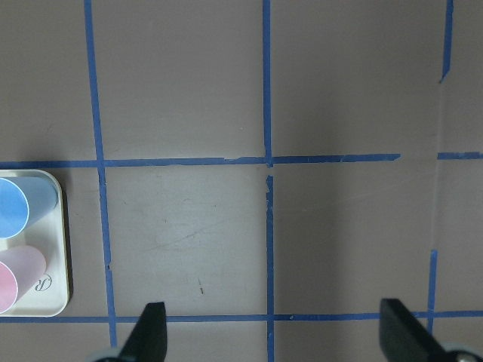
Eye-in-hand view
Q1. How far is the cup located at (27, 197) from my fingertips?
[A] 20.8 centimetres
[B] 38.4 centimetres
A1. B

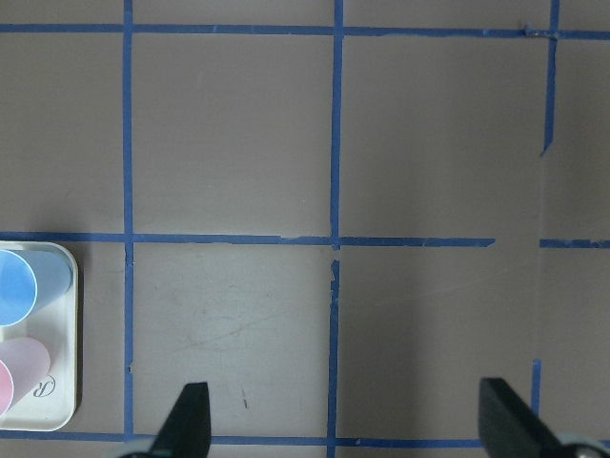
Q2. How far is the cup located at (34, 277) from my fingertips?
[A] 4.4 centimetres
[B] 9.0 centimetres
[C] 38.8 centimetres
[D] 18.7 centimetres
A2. C

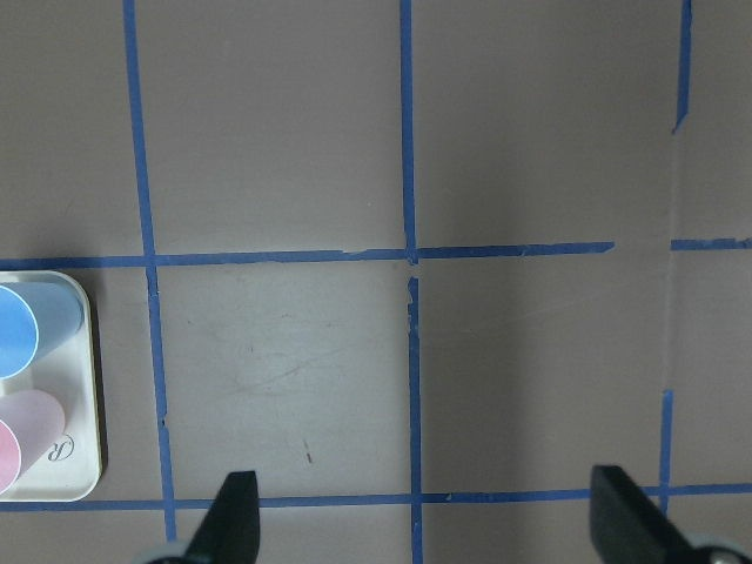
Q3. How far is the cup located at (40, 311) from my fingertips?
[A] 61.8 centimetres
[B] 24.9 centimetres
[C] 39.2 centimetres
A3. C

